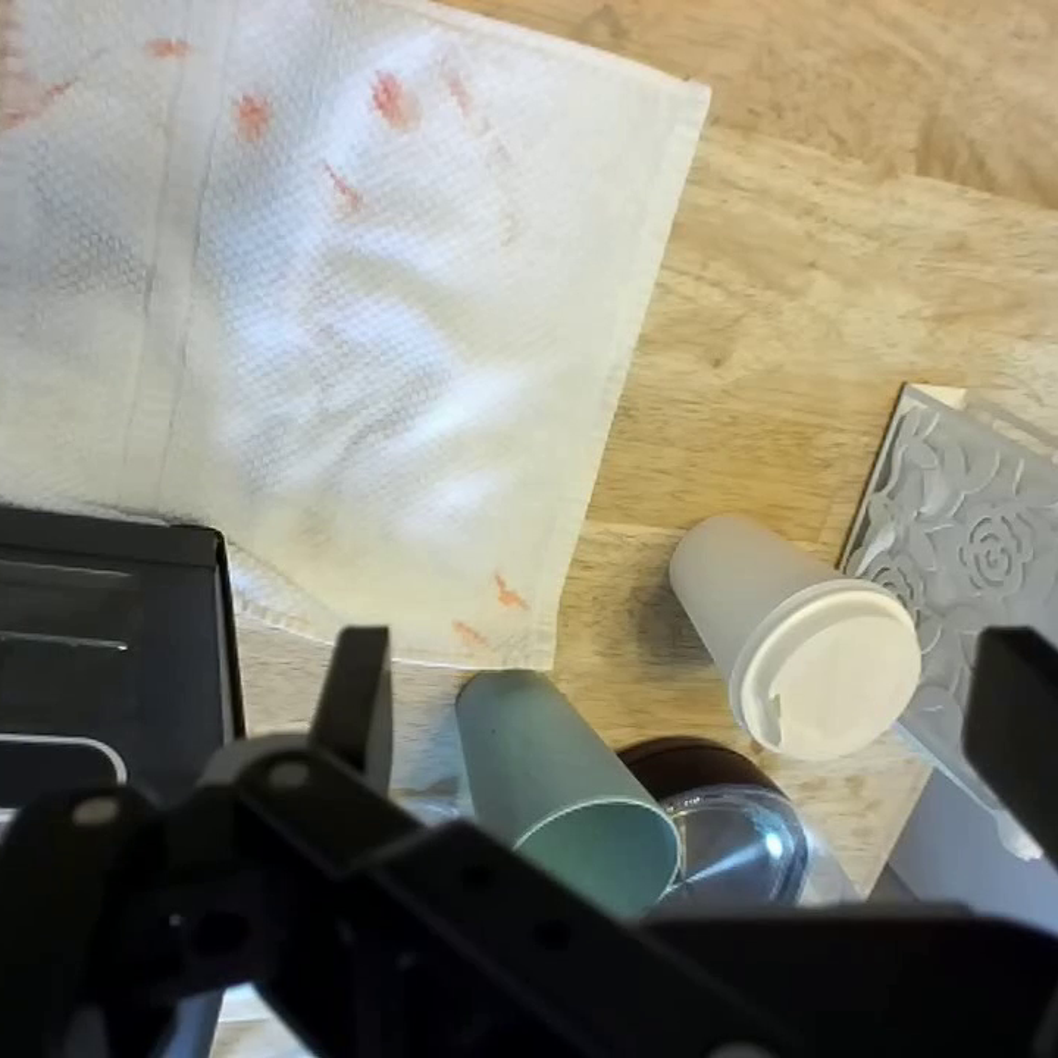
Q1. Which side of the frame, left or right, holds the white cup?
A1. Right.

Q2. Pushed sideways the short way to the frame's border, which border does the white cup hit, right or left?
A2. Right.

